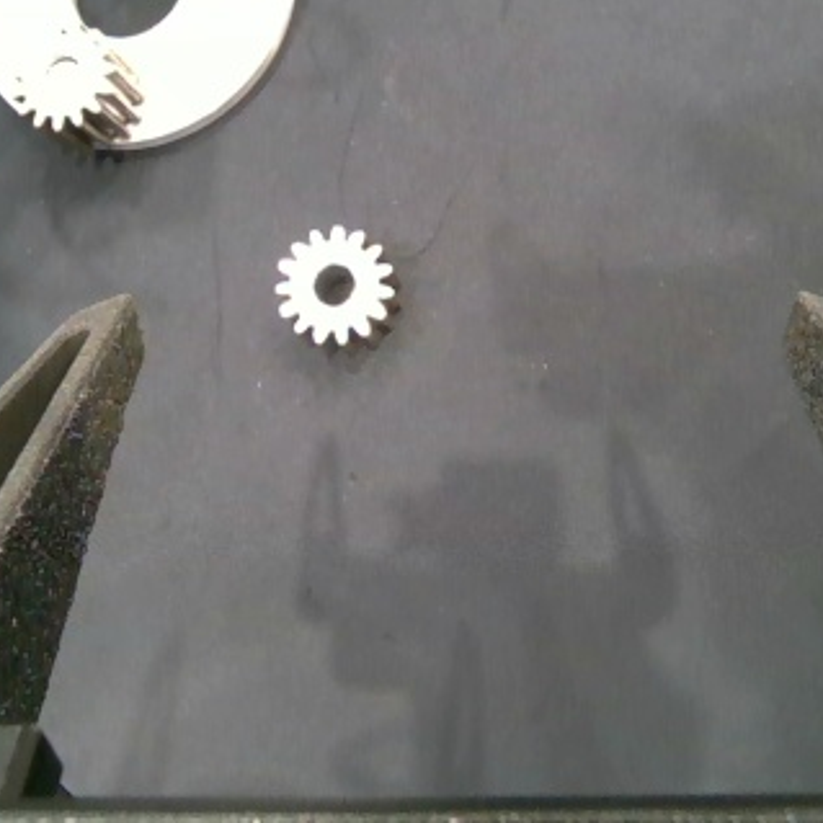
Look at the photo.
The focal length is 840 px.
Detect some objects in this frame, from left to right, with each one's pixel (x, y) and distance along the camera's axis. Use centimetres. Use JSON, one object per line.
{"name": "small white gear", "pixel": [83, 94], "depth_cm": 31.3}
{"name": "small white gear", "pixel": [334, 285], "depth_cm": 29.9}

